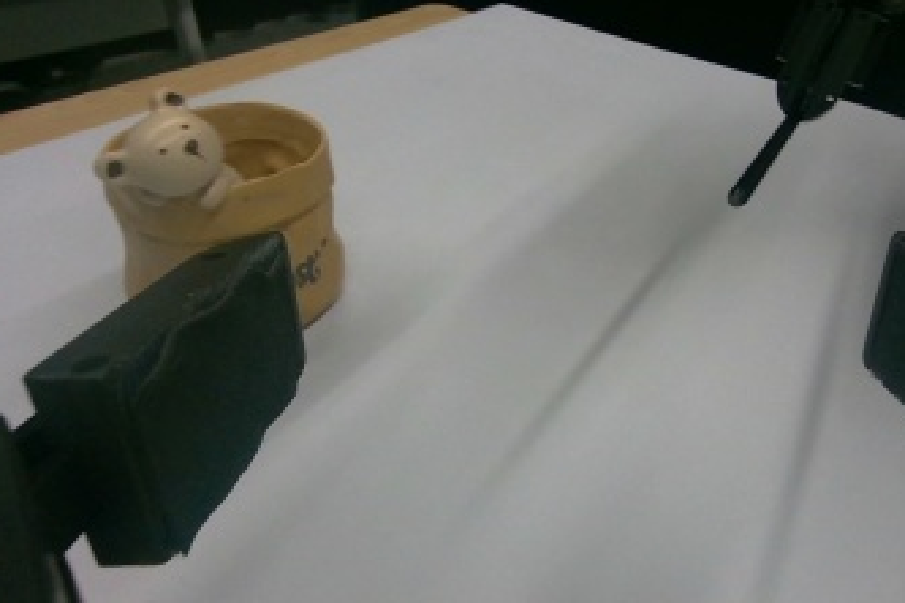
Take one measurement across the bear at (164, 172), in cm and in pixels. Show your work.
True size: about 3.3 cm
Edges: (140, 201), (208, 123)
Size in the image = sqrt((208 - 140)^2 + (201 - 123)^2) = 103 px
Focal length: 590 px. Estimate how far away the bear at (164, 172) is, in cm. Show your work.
Depth = focal length * true size / size in the image = 590 * 3.3 / 103 = 18.9 cm
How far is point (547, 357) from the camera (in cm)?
25.8
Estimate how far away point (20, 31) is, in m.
1.355
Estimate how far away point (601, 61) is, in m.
0.569
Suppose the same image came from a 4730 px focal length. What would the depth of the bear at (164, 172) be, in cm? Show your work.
Depth = focal length * true size / size in the image = 4730 * 3.3 / 103 = 151.5 cm
